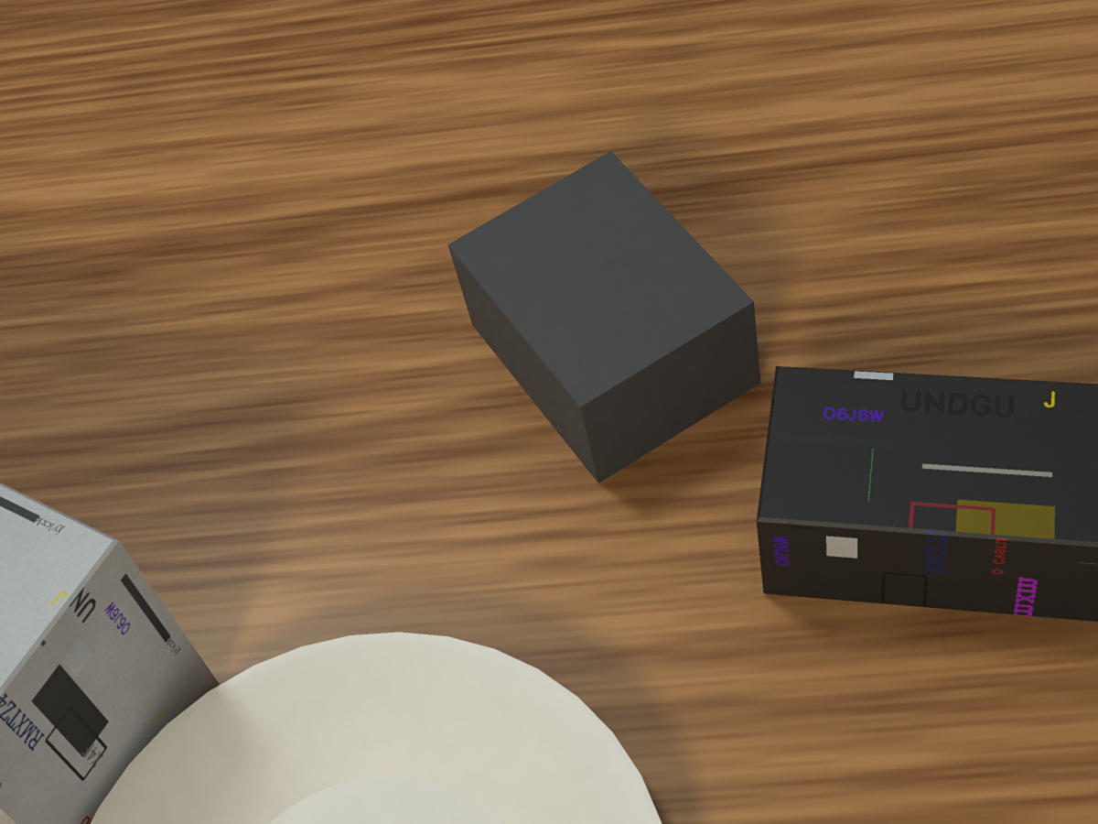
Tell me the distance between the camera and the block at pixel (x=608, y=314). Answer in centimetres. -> 44.7 cm.
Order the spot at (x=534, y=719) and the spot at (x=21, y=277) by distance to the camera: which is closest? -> The spot at (x=534, y=719).
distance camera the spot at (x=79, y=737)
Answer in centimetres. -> 39.7 cm.
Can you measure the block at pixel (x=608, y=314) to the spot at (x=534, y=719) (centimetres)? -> 10.6 cm.
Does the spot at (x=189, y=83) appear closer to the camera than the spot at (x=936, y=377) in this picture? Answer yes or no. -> No.
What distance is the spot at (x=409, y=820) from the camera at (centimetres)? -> 41.2 cm.
